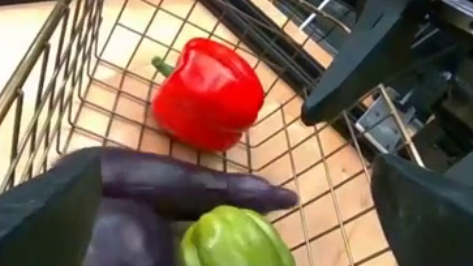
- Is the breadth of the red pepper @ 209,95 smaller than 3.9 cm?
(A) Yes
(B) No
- (B)
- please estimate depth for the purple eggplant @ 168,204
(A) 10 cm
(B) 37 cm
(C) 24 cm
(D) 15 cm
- (C)
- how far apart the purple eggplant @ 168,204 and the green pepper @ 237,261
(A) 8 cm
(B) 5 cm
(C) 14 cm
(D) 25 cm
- (B)
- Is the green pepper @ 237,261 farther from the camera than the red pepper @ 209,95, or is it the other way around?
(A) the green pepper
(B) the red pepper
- (B)
